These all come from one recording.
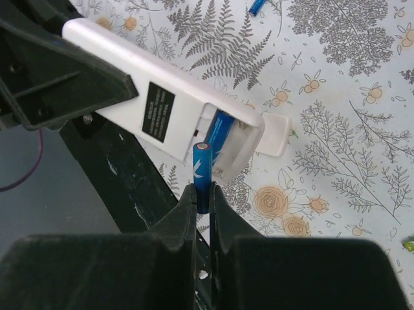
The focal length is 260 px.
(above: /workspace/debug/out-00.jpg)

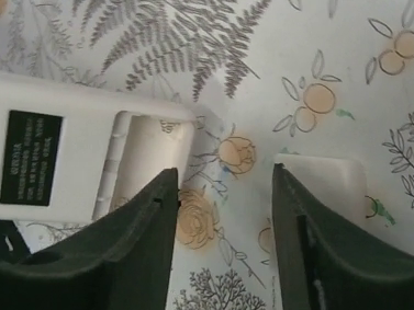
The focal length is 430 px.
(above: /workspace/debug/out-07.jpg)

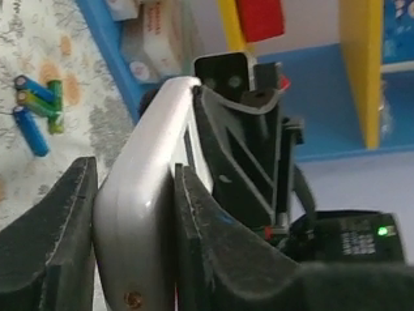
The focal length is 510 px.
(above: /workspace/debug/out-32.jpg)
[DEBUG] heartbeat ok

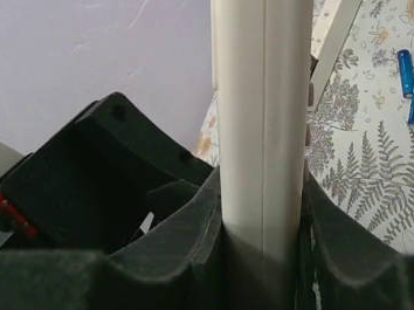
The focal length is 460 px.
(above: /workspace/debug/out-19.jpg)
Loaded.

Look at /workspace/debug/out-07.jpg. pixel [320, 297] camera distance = 0.071 metres
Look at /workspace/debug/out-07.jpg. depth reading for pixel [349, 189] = 0.155 metres
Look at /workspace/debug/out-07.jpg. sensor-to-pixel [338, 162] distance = 0.157 metres
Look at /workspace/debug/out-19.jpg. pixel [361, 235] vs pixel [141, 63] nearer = Pixel [361, 235]
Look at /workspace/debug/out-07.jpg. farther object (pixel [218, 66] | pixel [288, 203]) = Pixel [218, 66]
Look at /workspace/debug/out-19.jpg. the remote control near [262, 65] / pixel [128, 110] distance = 0.127 metres
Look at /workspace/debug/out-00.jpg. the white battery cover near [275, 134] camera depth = 0.298 metres
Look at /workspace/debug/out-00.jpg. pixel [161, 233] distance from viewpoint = 0.079 metres
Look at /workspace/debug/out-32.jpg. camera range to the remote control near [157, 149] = 0.139 metres
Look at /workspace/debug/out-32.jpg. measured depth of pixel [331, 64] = 0.748 metres
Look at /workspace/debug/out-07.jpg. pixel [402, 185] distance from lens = 0.145 metres
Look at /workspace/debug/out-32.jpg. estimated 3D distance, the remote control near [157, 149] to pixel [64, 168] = 0.292 metres
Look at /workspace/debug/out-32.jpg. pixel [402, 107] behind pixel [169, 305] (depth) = 0.543 metres
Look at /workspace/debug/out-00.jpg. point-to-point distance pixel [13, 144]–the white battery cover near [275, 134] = 0.512 metres
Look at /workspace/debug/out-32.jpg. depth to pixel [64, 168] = 0.412 metres
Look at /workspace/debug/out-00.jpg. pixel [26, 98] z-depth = 0.161 metres
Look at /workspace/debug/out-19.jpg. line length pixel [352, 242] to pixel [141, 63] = 0.654 metres
